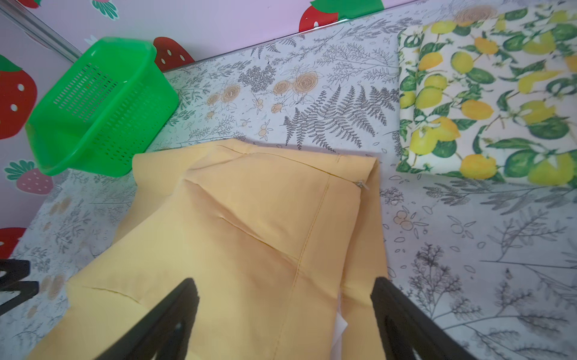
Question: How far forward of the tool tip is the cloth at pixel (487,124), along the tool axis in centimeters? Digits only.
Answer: 11.1

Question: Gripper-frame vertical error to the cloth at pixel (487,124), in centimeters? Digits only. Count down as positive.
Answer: -4.8

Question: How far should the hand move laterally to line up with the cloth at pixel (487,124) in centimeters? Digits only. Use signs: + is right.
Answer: 17.2

